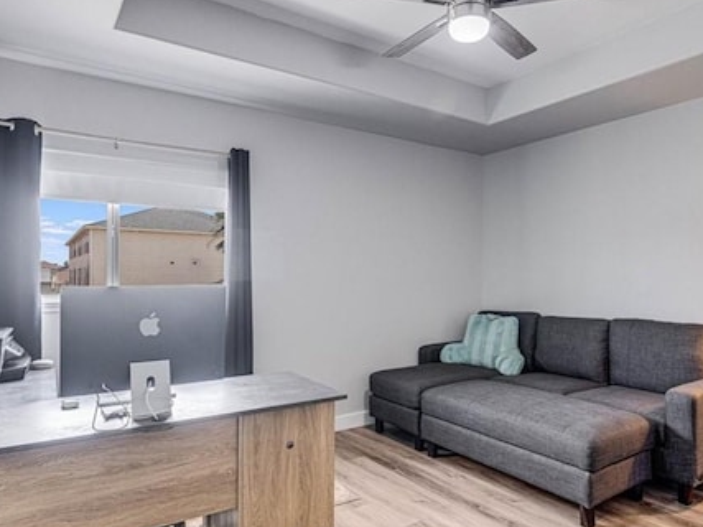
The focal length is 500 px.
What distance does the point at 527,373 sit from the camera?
156 inches

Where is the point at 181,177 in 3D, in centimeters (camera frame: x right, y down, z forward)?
(-113, -57, 353)

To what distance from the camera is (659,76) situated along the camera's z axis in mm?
3002

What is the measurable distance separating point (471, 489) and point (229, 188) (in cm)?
255

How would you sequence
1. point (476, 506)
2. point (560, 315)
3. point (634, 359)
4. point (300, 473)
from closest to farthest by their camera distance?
point (300, 473) → point (476, 506) → point (634, 359) → point (560, 315)

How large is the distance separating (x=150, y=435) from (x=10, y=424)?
0.44 metres

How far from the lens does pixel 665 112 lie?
354cm

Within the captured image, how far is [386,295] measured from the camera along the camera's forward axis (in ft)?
14.5

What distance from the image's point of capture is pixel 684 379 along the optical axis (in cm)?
304

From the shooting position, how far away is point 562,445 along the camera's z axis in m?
2.52

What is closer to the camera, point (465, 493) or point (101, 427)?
point (101, 427)

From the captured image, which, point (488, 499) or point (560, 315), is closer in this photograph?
point (488, 499)

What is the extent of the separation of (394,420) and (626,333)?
1823 mm

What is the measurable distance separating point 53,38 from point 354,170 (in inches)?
86.2

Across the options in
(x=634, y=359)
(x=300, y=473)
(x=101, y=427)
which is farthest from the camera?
(x=634, y=359)

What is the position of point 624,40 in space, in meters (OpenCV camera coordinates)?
(1.69, -1.37, 3.07)

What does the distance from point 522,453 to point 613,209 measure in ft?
7.13

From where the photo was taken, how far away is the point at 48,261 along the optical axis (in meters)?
3.17

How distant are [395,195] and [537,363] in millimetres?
1882

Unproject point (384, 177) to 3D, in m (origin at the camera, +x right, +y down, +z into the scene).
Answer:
(0.30, -0.75, 4.44)

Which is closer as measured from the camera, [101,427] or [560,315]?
[101,427]

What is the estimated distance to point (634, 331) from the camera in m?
3.41

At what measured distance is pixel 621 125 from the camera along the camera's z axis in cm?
382
